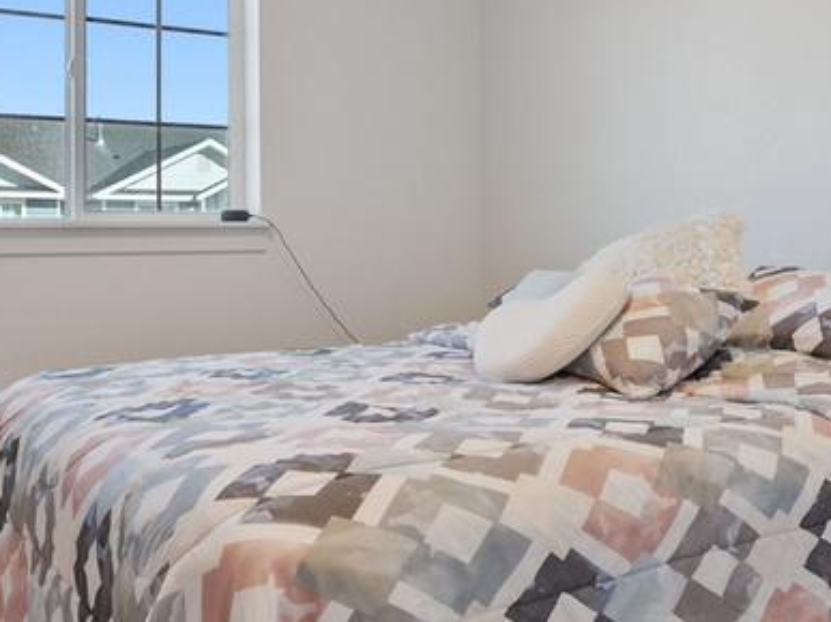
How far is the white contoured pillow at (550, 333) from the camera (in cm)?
229.7
